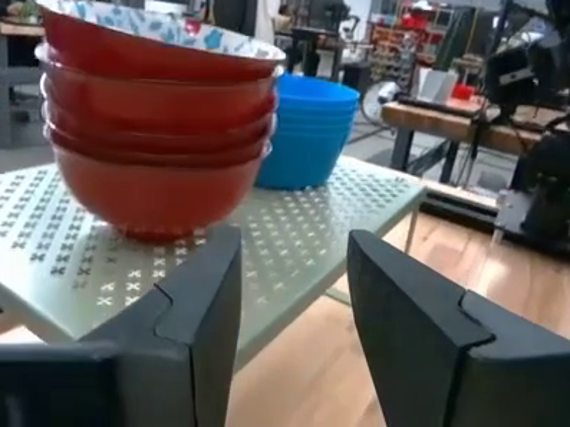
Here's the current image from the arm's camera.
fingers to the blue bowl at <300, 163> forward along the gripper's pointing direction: 22.6 centimeters
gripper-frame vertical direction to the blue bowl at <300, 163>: down
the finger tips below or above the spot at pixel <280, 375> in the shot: above
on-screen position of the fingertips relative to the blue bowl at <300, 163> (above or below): below
